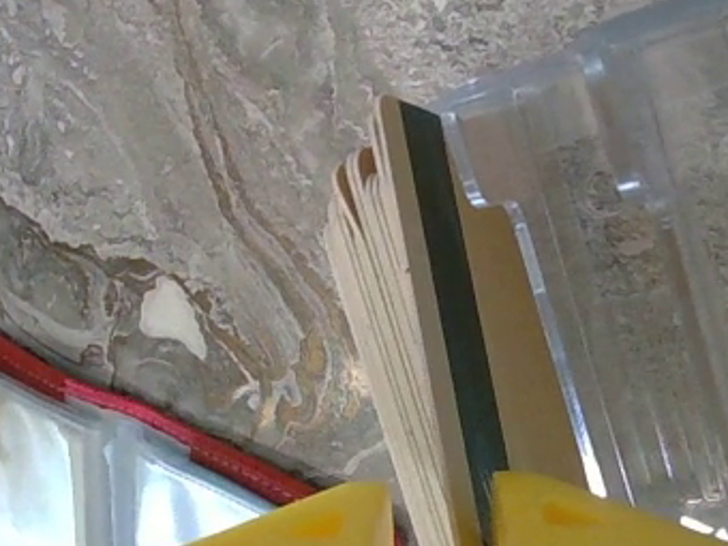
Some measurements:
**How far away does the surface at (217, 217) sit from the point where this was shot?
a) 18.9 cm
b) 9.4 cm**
a

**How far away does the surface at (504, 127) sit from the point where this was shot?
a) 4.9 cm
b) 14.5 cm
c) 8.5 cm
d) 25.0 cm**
b

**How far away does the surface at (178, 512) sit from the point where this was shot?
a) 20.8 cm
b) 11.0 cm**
a

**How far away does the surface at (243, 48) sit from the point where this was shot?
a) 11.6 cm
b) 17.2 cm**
b

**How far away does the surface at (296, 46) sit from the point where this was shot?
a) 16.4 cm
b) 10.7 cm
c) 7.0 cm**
a

